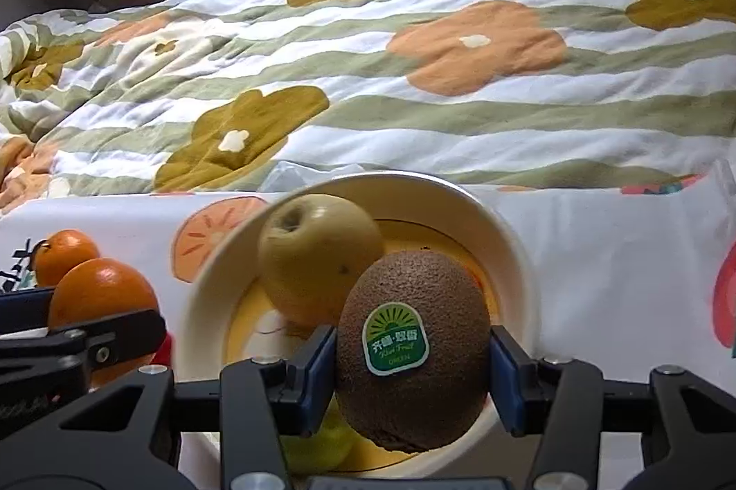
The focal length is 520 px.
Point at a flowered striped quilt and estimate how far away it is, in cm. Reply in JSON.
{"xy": [579, 59], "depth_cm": 72.9}
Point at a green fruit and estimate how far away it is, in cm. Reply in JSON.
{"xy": [313, 455], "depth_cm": 19.7}
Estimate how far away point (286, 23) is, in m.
1.020
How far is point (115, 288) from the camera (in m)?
0.185
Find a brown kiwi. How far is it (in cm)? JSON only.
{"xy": [421, 409], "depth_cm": 11.8}
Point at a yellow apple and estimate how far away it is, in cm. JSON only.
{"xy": [317, 243], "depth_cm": 25.9}
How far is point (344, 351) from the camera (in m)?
0.127
